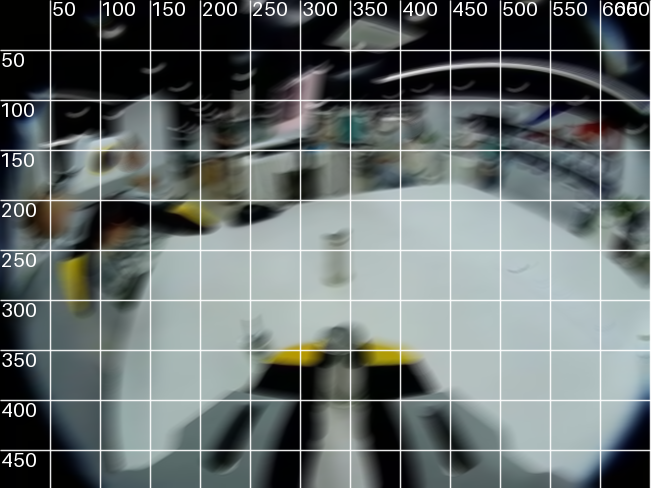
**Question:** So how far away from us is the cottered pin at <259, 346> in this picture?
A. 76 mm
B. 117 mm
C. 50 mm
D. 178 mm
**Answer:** B

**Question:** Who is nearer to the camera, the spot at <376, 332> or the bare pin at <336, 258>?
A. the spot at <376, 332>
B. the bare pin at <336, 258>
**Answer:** A

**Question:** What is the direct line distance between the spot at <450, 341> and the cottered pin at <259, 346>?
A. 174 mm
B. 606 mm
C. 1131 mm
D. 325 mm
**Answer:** A

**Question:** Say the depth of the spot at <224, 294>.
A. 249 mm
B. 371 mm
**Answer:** A

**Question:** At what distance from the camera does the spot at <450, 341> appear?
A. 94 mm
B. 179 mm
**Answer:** B

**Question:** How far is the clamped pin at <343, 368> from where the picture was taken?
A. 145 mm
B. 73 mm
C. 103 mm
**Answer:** C

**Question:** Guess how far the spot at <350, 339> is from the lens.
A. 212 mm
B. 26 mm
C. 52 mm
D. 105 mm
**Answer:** D

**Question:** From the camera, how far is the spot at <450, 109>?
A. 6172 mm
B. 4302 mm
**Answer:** B

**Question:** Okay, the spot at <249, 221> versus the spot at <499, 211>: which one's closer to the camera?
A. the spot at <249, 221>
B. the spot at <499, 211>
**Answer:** A

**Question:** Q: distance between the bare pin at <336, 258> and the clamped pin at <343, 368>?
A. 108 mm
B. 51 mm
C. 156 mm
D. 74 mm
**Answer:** C

